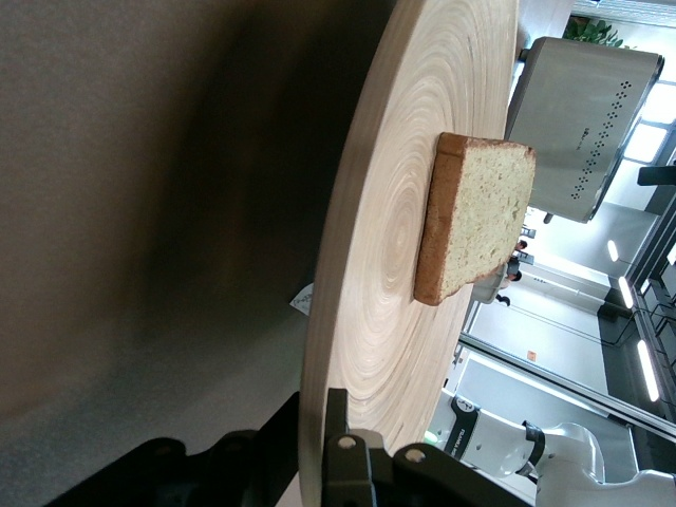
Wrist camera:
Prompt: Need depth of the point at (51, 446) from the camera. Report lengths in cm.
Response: 11.2 cm

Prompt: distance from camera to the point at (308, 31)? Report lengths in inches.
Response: 5.9 in

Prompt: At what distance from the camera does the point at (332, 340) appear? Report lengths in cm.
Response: 11.6 cm

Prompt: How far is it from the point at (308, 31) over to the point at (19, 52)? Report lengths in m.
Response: 0.099 m

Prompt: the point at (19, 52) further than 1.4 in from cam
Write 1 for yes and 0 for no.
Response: 1

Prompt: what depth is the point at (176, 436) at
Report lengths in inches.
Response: 6.5 in

